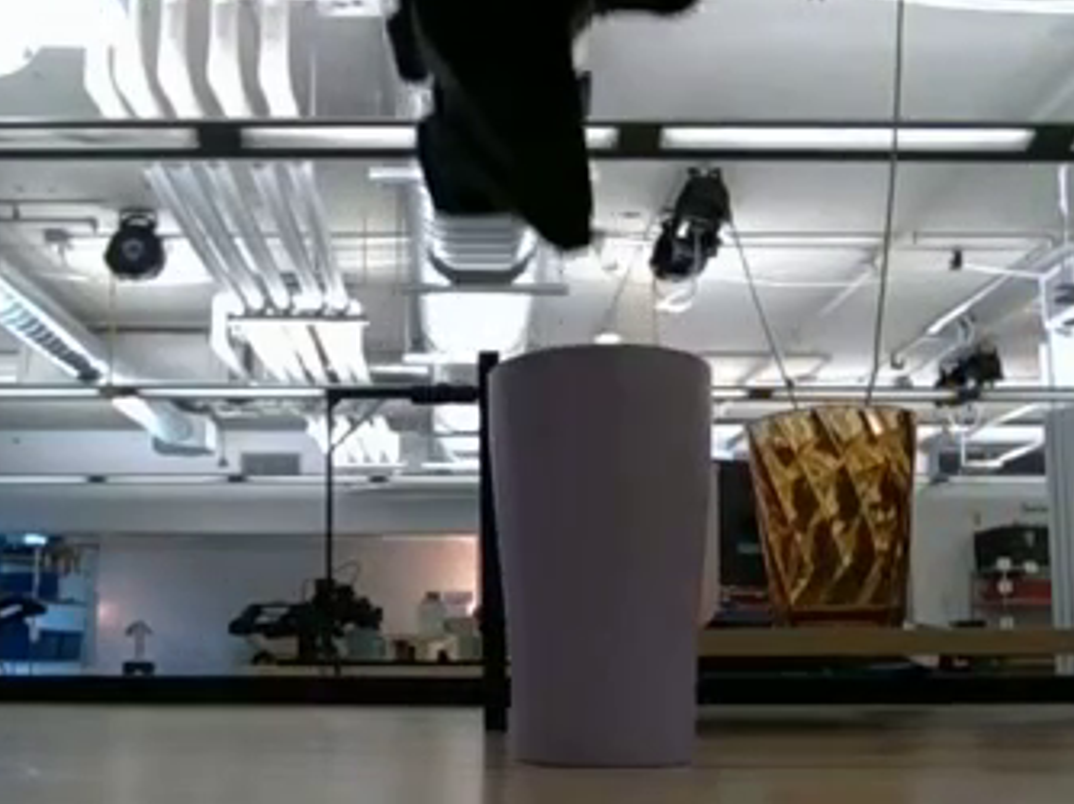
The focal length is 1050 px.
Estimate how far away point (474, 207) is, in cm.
43.6
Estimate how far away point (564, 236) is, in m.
0.338
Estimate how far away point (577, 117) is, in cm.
32.2
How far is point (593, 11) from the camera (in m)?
0.396
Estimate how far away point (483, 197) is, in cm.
43.7
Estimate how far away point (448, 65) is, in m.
0.323
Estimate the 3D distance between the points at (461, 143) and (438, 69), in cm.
3.0
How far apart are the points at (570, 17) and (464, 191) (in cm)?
11.7
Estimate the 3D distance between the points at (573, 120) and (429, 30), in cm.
5.1
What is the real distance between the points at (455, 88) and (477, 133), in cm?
2.9
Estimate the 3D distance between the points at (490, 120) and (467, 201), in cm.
11.4
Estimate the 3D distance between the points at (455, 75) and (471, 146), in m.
0.034
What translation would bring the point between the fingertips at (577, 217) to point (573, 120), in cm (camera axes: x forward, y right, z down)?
-1.0, -0.2, -2.6
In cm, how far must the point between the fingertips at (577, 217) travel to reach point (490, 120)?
4.0
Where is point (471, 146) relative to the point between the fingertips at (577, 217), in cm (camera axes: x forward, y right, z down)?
2.4, -3.3, -3.1
